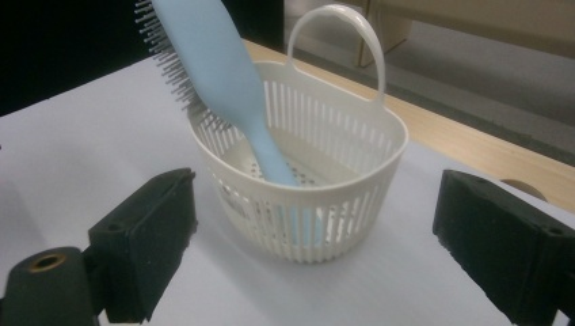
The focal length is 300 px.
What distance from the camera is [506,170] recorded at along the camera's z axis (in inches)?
13.00

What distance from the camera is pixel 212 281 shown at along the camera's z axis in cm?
23.0

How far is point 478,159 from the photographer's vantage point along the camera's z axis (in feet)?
1.126

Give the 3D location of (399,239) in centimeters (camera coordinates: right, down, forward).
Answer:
(9.5, 6.5, 24.9)

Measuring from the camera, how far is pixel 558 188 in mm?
312

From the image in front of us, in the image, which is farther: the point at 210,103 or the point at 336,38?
the point at 336,38

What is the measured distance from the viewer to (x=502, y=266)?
2.75 inches

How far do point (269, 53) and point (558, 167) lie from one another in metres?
0.450

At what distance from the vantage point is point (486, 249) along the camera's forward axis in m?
0.075

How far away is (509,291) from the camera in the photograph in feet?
0.222

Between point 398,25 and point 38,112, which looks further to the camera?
point 398,25

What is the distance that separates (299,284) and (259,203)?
3.30 inches

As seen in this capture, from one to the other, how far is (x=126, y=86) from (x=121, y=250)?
46.0 centimetres

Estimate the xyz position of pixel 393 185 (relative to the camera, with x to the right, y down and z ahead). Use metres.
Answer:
(0.106, 0.022, 0.292)

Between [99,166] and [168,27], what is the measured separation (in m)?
0.214

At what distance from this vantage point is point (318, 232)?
0.199 m

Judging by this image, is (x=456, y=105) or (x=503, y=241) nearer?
(x=503, y=241)
